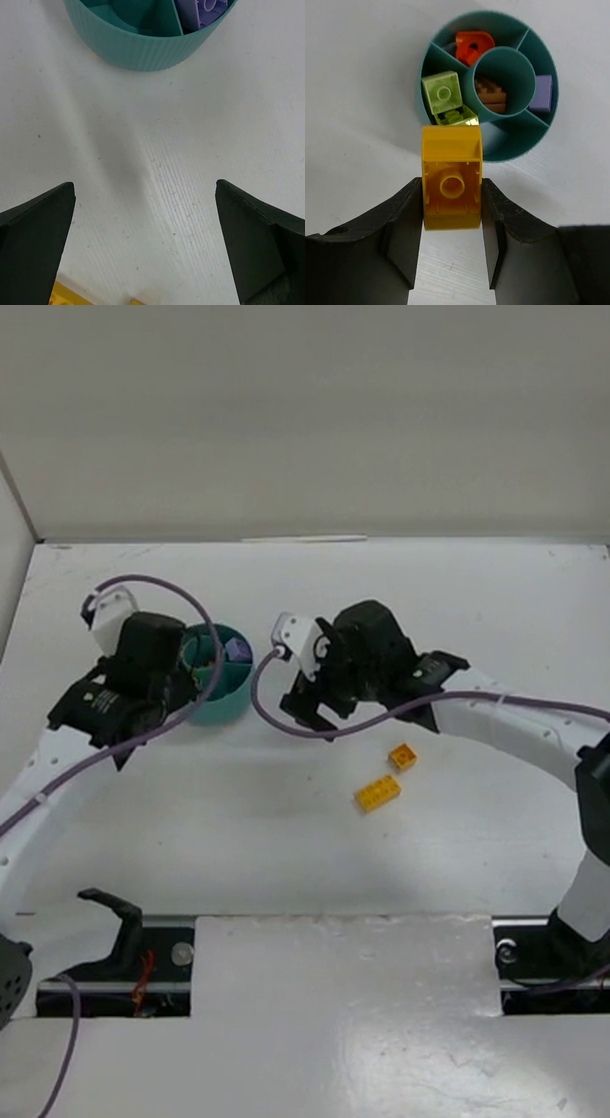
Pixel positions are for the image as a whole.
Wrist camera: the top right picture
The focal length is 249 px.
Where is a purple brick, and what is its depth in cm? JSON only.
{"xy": [543, 93], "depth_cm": 24.5}
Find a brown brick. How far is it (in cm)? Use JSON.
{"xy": [490, 95], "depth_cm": 25.0}
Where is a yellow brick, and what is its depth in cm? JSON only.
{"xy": [451, 184], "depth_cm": 14.0}
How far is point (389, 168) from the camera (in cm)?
31.2
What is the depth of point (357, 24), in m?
0.292
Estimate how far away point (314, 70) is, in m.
0.283
